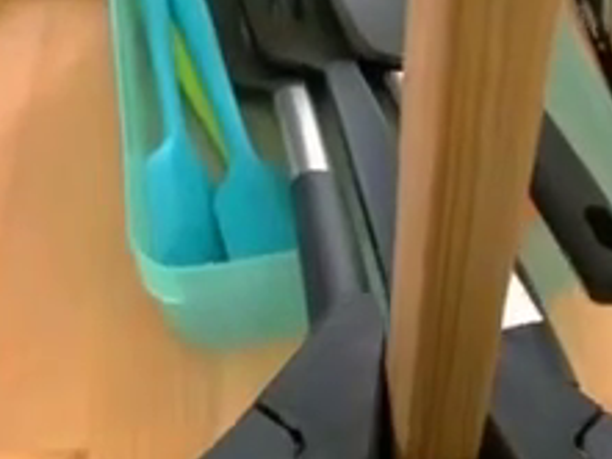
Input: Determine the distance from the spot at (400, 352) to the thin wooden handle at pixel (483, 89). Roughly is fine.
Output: 3 cm
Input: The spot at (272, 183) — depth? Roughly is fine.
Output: 37 cm
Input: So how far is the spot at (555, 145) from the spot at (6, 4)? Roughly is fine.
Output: 31 cm
